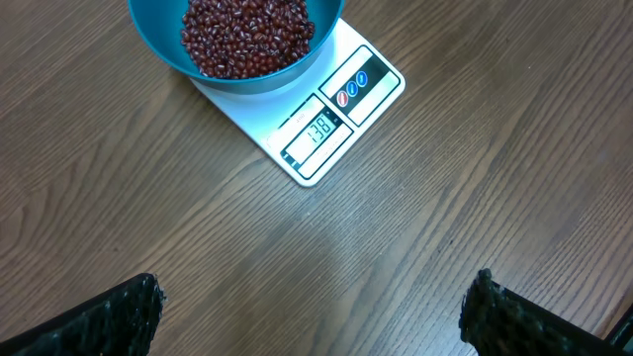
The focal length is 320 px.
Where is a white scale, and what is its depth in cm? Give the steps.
Location: (307, 119)
Opposite edges: (250, 137), (353, 28)
Apparent size = √((353 - 250)² + (137 - 28)²) = 150 px
Real size ≈ 15.3 cm
Distance from the camera = focal length · real size / apparent size = 320 · 15.3 / 150 = 32.6 cm
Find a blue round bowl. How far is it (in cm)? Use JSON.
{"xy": [163, 34], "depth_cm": 26.9}
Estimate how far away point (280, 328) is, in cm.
30.1
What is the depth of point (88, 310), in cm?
6.9
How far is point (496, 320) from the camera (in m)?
0.081
